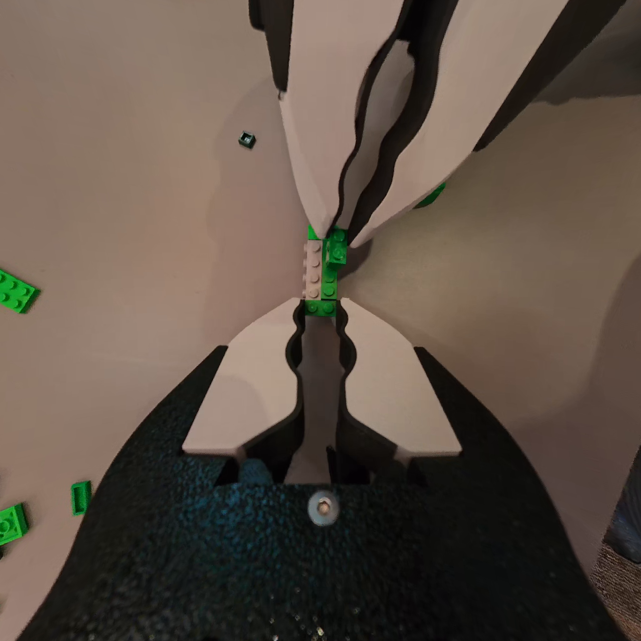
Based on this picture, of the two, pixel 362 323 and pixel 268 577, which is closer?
pixel 268 577

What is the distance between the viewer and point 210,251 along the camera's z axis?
16.4cm

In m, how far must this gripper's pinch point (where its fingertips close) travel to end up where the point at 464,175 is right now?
0.131

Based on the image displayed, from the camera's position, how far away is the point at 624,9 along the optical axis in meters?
0.191

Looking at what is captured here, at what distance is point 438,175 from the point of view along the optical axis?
0.306ft

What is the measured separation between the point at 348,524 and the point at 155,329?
154 millimetres

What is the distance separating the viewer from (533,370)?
165 mm

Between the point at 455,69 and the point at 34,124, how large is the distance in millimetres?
240

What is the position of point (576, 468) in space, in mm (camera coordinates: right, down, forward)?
(152, 88, 160)

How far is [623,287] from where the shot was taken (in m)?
0.172

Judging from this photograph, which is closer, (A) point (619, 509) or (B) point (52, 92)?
(B) point (52, 92)

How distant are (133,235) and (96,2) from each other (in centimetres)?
16.1

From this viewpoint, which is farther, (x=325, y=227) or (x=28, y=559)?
(x=28, y=559)

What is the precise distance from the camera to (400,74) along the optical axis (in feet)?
0.591

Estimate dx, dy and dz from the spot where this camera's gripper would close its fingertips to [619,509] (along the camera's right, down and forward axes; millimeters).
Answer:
(235, 157, 67)

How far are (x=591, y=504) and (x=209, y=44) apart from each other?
37.2 centimetres

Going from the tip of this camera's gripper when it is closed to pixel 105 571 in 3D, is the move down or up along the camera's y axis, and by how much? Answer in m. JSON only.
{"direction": "down", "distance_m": 0.051}

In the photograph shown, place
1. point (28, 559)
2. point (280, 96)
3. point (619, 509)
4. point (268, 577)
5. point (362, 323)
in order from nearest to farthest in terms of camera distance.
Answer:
point (268, 577), point (280, 96), point (362, 323), point (28, 559), point (619, 509)

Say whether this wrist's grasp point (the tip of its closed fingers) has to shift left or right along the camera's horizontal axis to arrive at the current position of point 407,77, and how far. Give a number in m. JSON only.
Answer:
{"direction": "right", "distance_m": 0.058}

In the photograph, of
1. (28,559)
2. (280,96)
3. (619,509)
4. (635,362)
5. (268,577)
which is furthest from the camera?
(619,509)

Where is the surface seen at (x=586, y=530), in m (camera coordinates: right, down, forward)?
(0.155, 0.123, 0.157)

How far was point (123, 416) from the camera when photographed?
0.502ft

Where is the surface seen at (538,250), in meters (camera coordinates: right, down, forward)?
(0.140, -0.045, 0.172)

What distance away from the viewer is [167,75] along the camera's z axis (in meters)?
0.174

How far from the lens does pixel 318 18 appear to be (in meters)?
0.066

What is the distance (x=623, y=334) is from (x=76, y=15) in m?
0.406

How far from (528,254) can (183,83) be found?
0.247 m
